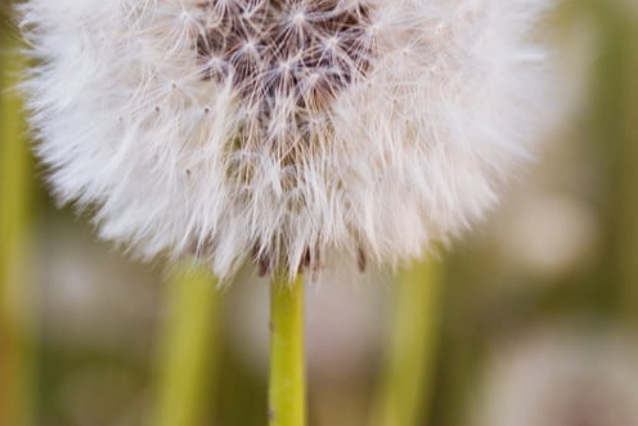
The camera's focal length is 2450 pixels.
The seed head center at column 286, row 43 lies at roughly 22 cm from the camera.
The estimated depth of the dandelion seed at column 287, row 43 from the camera is 22 cm.
